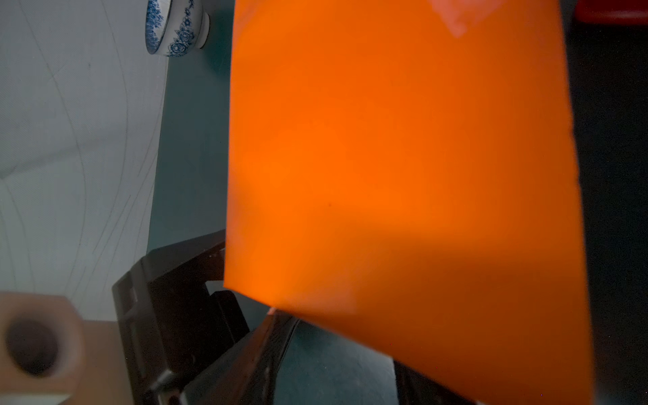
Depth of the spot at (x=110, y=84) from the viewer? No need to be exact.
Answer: roughly 0.43 metres
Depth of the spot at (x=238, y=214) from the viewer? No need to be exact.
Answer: roughly 0.11 metres
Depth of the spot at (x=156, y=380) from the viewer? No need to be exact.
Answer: roughly 0.11 metres
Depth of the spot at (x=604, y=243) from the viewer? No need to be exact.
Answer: roughly 0.09 metres
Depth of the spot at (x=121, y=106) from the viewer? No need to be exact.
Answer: roughly 0.45 metres
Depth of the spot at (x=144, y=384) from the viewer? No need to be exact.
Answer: roughly 0.12 metres
